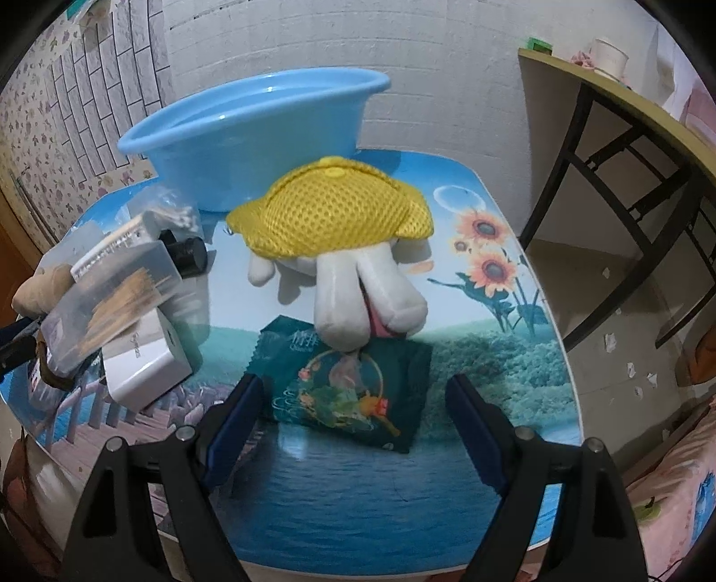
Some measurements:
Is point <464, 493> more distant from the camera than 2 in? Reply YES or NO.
YES.
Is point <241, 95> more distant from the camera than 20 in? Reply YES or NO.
NO.
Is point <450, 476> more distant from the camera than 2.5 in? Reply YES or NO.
YES.
